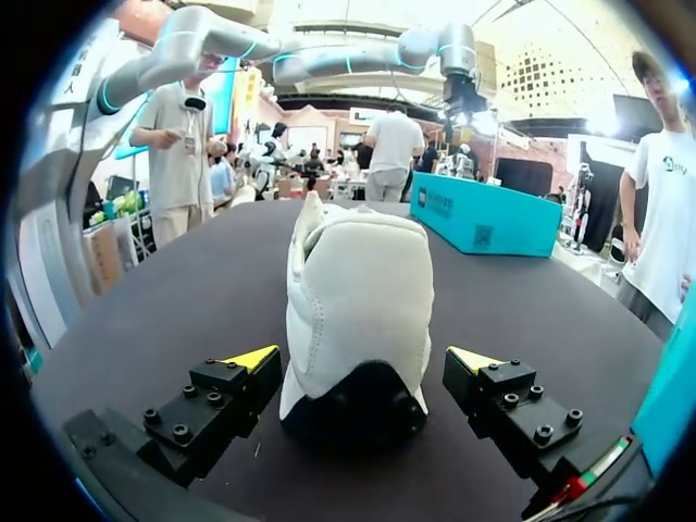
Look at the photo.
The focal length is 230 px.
Range to the shoe located at column 359, row 294? A rough figure will do.
7 centimetres
Depth to the spot at pixel column 243, row 156, please. A rough figure will do.
340 centimetres
Measured from the camera, is the spot at pixel column 456, row 212 farther than the spot at pixel column 187, row 361? Write 1 for yes and 0 for no.
1
